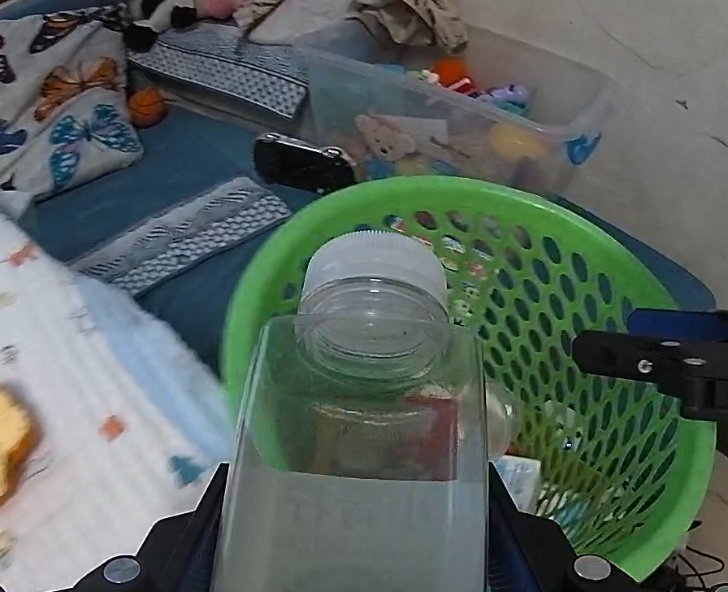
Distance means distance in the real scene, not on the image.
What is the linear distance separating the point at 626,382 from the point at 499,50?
0.676 meters

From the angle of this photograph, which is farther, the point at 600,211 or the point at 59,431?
the point at 600,211

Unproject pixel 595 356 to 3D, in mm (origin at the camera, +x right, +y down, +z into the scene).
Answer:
(98, 24, 194)

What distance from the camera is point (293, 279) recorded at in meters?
0.280

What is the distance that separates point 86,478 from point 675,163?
0.871 metres

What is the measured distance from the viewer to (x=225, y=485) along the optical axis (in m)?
0.098

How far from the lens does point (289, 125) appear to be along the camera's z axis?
2.818 ft

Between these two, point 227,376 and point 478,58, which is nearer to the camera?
point 227,376

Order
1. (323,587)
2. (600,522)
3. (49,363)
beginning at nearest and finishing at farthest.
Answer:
(323,587)
(49,363)
(600,522)

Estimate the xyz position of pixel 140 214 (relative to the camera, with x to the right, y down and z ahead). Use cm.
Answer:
(-37.8, -14.6, 78.6)

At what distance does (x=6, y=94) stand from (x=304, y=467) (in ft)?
3.504

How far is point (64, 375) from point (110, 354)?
2.7cm

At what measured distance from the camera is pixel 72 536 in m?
0.165

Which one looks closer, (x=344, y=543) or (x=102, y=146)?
(x=344, y=543)

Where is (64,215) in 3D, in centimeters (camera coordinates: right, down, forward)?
(-53.9, -15.8, 78.5)

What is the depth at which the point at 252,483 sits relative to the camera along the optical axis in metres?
0.090

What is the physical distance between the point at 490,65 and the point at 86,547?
0.878m

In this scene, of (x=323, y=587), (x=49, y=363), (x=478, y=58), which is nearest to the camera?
(x=323, y=587)

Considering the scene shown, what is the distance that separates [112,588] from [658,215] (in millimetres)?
914

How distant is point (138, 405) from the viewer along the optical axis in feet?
0.687

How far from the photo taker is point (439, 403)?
0.336 ft

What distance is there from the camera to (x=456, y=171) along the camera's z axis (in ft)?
2.172

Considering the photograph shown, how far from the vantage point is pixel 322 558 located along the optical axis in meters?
0.079
